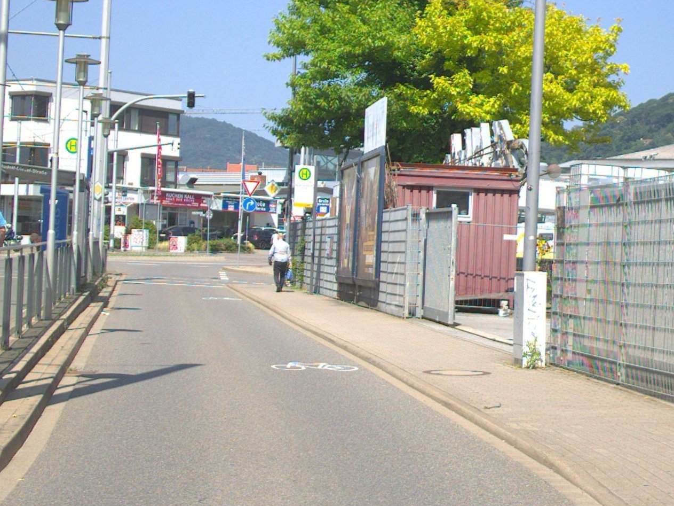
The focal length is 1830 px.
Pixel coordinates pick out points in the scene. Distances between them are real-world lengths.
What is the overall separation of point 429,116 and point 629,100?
5.77 metres

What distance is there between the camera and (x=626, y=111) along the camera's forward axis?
53.1 meters

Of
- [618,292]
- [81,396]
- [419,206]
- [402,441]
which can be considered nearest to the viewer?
[402,441]

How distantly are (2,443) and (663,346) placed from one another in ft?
24.9

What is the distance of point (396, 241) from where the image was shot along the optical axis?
37.0 metres

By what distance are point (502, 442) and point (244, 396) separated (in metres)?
3.78

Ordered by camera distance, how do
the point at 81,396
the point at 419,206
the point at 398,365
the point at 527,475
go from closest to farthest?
the point at 527,475 < the point at 81,396 < the point at 398,365 < the point at 419,206

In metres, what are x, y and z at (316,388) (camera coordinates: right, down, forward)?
(-0.20, 1.33, 18.02)

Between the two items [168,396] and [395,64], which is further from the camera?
[395,64]

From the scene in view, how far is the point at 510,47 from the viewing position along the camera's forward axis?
165ft

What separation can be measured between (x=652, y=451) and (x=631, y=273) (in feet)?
24.0

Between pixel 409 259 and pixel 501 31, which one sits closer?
pixel 409 259

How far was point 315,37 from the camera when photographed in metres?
53.4

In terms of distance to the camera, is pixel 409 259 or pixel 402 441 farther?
pixel 409 259

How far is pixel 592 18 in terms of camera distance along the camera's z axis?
52.4 metres

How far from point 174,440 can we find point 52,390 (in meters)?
2.90

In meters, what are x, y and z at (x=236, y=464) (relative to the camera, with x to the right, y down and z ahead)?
(-0.66, 1.36, 11.92)

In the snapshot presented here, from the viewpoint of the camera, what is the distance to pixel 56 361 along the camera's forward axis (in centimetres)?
1916

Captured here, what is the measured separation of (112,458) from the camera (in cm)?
1199

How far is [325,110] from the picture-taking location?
52.6 m

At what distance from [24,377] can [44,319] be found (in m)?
6.88

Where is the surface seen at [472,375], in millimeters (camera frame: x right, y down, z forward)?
(1436, 1294, 19363)

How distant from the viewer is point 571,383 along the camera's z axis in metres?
18.6
